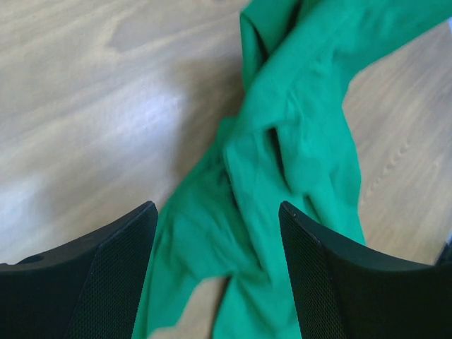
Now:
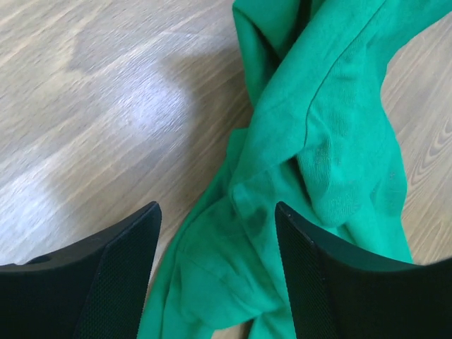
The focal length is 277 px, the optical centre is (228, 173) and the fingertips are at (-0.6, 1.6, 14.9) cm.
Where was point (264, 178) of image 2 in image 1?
[251, 140]
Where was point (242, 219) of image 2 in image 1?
[231, 175]
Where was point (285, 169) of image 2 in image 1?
[266, 138]
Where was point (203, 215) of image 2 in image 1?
[195, 180]
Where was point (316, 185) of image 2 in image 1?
[287, 150]
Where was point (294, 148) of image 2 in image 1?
[276, 117]
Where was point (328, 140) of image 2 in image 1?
[300, 118]
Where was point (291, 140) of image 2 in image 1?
[274, 111]
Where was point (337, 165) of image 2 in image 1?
[305, 140]
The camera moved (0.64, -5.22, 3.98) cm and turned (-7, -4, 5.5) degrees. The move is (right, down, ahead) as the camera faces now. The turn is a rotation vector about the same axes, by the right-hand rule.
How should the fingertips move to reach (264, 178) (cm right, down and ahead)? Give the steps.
Match in image 1: (251, 140)
Lens distortion: small
With the camera's turn undone = (251, 140) rotated by (7, 4, -5.5) degrees = (266, 102)
Disparity in y = 102 - 178 = -76 px
Pixels from centre = 102 - 173 = -71 px
Depth = (focal length · move down - pixels from centre · move ahead) / disparity = (277 · (-5.22) - (-71) · 3.98) / (-76) = (-1445.94 - (-282.58)) / (-76) = -1163.36 / (-76) = 15.3 cm
Right of the camera = (x - centre x) · depth / focal length = (264 - 228) · 15.3 / 277 = 2.0 cm
Down from the camera = (y - centre y) · depth / focal length = (178 - 173) · 15.3 / 277 = 0.3 cm
From the fingertips = (right, down, depth) - fingertips = (2.0, 0.3, 15.3) - (-0.6, 1.6, 14.9) = (2.6, -1.3, 0.4) cm
Is that point where the fingertips would close? maybe
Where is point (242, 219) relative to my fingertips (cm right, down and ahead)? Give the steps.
Match in image 1: (231, 175)
Lens distortion: small
With the camera's turn undone = (231, 175) rotated by (7, 4, -5.5) degrees = (249, 140)
Disparity in y = 140 - 219 = -79 px
Pixels from centre = 140 - 173 = -33 px
Depth = (focal length · move down - pixels from centre · move ahead) / disparity = (277 · (-5.22) - (-33) · 3.98) / (-79) = (-1445.94 - (-131.34)) / (-79) = -1314.6 / (-79) = 16.6 cm
Right of the camera = (x - centre x) · depth / focal length = (242 - 228) · 16.6 / 277 = 0.8 cm
Down from the camera = (y - centre y) · depth / focal length = (219 - 173) · 16.6 / 277 = 2.8 cm
From the fingertips = (right, down, depth) - fingertips = (0.8, 2.8, 16.6) - (-0.6, 1.6, 14.9) = (1.4, 1.2, 1.7) cm
Is that point where the fingertips would close? no
